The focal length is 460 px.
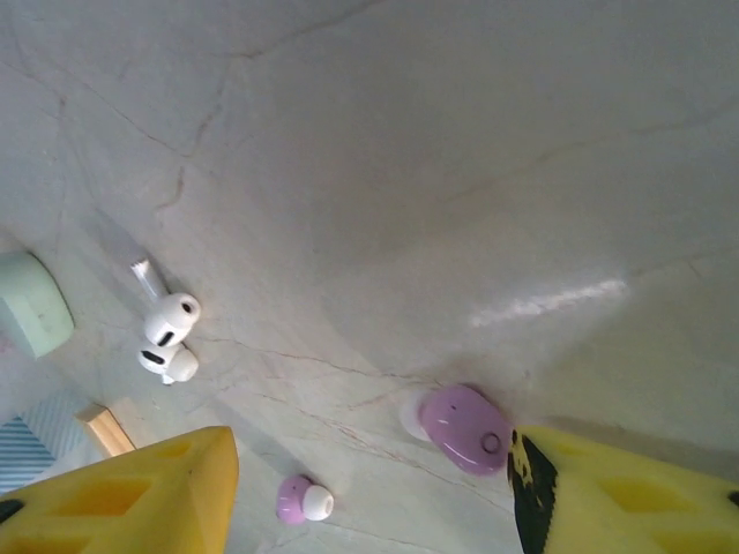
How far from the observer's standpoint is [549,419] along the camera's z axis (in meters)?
0.10

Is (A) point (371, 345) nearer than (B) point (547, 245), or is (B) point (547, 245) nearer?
(B) point (547, 245)

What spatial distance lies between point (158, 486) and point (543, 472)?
0.201 ft

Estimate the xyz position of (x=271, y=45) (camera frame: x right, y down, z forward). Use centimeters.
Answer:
(-1.8, -4.6, 8.9)

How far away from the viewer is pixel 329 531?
19.5 centimetres

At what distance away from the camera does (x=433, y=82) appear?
0.07 meters

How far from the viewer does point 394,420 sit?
128mm

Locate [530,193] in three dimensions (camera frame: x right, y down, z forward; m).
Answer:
(0.028, -0.014, 0.075)

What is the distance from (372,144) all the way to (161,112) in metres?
0.07

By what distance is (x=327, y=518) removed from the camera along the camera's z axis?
7.48 inches

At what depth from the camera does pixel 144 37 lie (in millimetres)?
108

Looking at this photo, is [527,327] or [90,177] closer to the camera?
[527,327]

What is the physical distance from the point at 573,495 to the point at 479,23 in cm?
7.1

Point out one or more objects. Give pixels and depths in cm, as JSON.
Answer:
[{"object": "pale green case", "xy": [29, 302], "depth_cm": 22.4}, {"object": "purple earbud", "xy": [464, 428], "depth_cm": 9.9}]

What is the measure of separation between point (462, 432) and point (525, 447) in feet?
0.06

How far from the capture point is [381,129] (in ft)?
0.28

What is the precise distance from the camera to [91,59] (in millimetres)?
124

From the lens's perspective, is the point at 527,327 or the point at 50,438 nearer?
the point at 527,327
